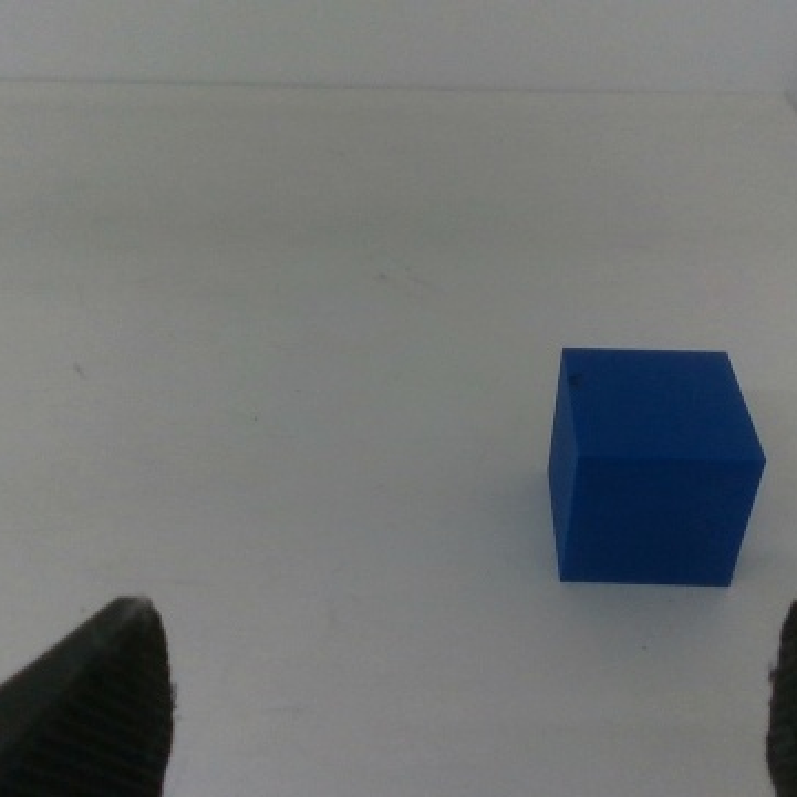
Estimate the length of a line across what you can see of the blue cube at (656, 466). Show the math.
Physical span ≈ 7.0 cm
Opposite edges: (654, 582), (659, 350)
Span in the image = sqrt((659 - 654)^2 + (582 - 350)^2) = 232 px
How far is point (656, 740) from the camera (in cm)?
26.6
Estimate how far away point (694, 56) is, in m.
0.60
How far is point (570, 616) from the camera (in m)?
0.30
